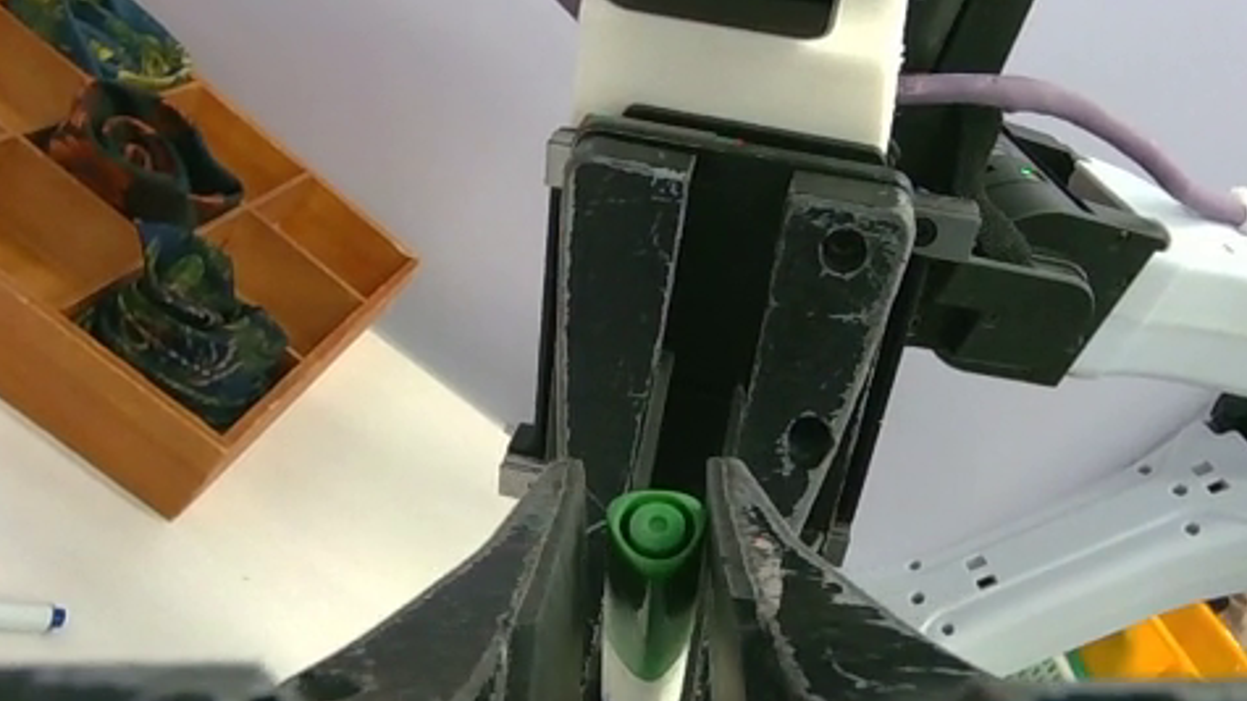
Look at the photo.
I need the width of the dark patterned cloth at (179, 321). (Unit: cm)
7.3cm
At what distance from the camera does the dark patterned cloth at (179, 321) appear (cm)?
43.7cm
